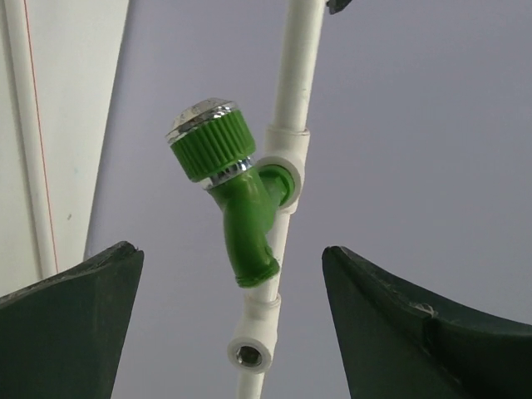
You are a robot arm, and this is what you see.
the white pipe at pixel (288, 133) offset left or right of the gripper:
Right 3.7 centimeters.
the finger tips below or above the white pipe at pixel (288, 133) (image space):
Below.
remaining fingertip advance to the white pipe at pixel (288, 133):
11.1 centimeters.
